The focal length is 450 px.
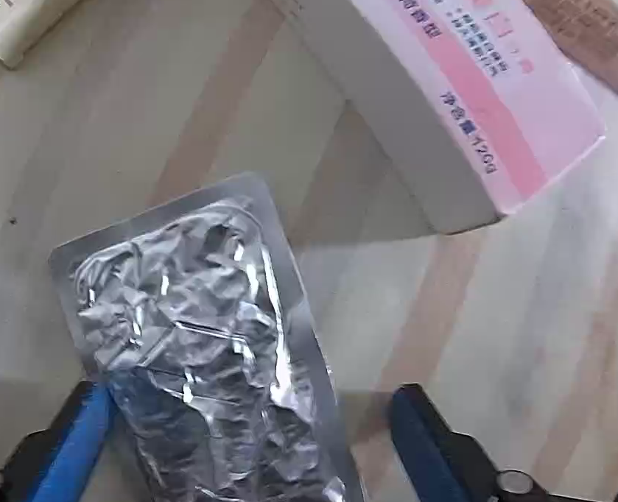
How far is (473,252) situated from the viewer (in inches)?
5.91

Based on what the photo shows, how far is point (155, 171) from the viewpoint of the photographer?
0.143 meters

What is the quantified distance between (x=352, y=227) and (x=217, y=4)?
95 millimetres

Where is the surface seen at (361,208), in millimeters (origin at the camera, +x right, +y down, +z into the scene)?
(17, -14, 147)

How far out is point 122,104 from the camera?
0.143 m

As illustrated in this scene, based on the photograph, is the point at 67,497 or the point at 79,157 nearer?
the point at 67,497

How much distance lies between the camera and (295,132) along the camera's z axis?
147 millimetres

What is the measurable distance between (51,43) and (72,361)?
12.2 cm

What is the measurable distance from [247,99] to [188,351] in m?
0.085

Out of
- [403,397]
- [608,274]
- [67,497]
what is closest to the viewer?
[67,497]

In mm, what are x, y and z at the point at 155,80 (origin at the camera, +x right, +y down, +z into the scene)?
(-52, -60, 144)

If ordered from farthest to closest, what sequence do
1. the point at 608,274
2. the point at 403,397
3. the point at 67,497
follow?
1. the point at 608,274
2. the point at 403,397
3. the point at 67,497

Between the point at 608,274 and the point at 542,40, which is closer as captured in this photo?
the point at 542,40

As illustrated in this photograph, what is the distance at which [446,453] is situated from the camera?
3.70 inches

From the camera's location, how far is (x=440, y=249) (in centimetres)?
14.9

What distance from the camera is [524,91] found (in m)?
0.097

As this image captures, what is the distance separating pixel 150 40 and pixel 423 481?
0.166m

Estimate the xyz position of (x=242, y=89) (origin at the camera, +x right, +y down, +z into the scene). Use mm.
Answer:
(-21, -55, 147)

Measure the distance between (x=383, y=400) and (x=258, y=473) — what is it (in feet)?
0.155

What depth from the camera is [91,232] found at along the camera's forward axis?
0.455ft

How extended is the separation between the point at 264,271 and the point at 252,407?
0.138 feet

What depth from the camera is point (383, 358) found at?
0.145 meters
